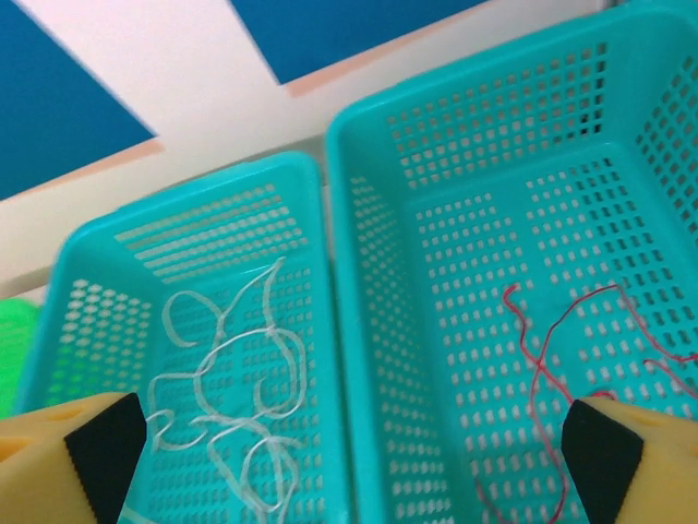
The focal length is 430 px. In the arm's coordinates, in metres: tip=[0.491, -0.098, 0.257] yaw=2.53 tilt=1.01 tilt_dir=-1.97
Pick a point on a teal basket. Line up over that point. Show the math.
Teal basket: at (531, 164)
Where the gripper would land: (464, 472)
Gap right in the image ≈ 0.089 m
Gap up in the image ≈ 0.242 m
Image right, in the arm's axes = (cos(yaw), sin(yaw)) = (cos(2.53), sin(2.53)) = (-0.819, 0.574)
Image up, in the arm's axes = (-sin(yaw), cos(yaw)) = (-0.574, -0.819)
Move = gap right · image right + gap up · image up = 0.089 · (-0.819, 0.574) + 0.242 · (-0.574, -0.819) = (-0.212, -0.147) m
Target = tip + move = (0.491, -0.098) + (-0.212, -0.147) = (0.279, -0.245) m
Length of the move = √((-0.212)² + (-0.147)²) = 0.258 m
Already lined up (within 0.02 m)? 0.258 ≥ 0.02, so no
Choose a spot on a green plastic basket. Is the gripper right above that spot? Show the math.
Green plastic basket: at (17, 313)
Where the gripper would land: (464, 472)
Gap right in the image ≈ -0.373 m
Gap up in the image ≈ 0.130 m
Image right, in the arm's axes = (cos(yaw), sin(yaw)) = (cos(2.53), sin(2.53)) = (-0.819, 0.574)
Image up, in the arm's axes = (-sin(yaw), cos(yaw)) = (-0.574, -0.819)
Move = gap right · image right + gap up · image up = -0.373 · (-0.819, 0.574) + 0.130 · (-0.574, -0.819) = (0.231, -0.321) m
Target = tip + move = (0.491, -0.098) + (0.231, -0.321) = (0.722, -0.419) m
Length of the move = √(0.231² + (-0.321)²) = 0.395 m
Lined up (within 0.02 m)? 0.395 ≥ 0.02, so no
